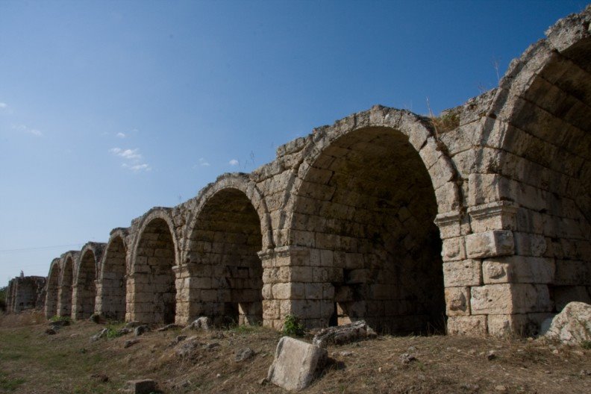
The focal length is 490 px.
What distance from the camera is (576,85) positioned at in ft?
19.7

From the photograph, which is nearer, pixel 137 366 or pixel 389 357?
pixel 389 357

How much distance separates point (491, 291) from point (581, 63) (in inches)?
113

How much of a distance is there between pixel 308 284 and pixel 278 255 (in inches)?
28.9

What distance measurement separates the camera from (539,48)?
5.73 meters

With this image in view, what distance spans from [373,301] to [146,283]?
808 cm

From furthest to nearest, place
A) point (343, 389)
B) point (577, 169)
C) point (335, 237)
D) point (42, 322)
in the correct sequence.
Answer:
point (42, 322) > point (335, 237) > point (577, 169) > point (343, 389)

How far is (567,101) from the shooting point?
616 cm

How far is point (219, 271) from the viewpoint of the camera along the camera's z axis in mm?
12094

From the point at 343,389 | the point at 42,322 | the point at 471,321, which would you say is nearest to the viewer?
the point at 343,389

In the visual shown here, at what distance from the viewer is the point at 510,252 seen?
5590mm

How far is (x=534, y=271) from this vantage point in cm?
582

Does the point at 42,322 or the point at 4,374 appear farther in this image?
the point at 42,322

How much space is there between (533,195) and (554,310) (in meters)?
1.47

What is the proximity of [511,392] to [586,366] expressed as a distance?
112 centimetres

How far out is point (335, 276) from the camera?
359 inches

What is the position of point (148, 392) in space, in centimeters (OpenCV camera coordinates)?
(-183, 243, 613)

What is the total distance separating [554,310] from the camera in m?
6.22

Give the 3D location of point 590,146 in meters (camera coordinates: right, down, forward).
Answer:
(4.15, -0.71, 6.93)

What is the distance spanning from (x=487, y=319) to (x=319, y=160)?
12.9ft

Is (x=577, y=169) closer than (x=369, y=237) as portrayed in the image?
Yes

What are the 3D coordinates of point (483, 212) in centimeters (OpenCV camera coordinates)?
(221, 18, 580)

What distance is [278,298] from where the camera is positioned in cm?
870
